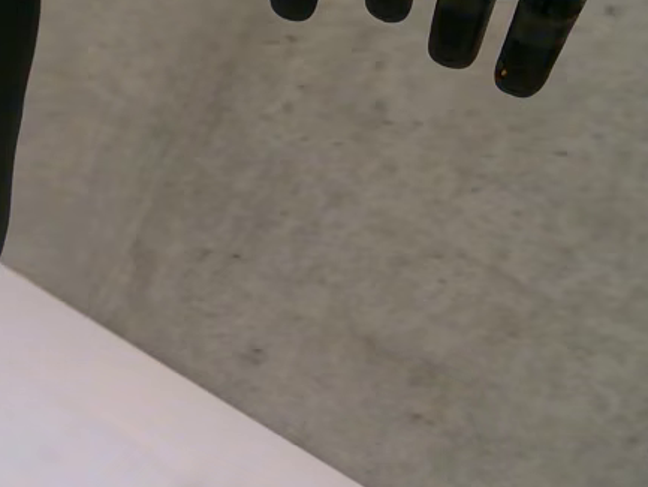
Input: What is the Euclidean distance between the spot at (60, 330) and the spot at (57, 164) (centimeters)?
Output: They're about 21.1 cm apart.
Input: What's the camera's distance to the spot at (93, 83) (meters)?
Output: 0.708 m.
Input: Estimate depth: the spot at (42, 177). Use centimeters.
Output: About 73.2 cm from the camera.
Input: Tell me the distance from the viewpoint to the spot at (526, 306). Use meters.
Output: Approximately 0.674 m.
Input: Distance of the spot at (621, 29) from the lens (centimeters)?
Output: It's roughly 63.3 cm from the lens.
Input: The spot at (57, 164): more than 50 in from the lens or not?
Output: No
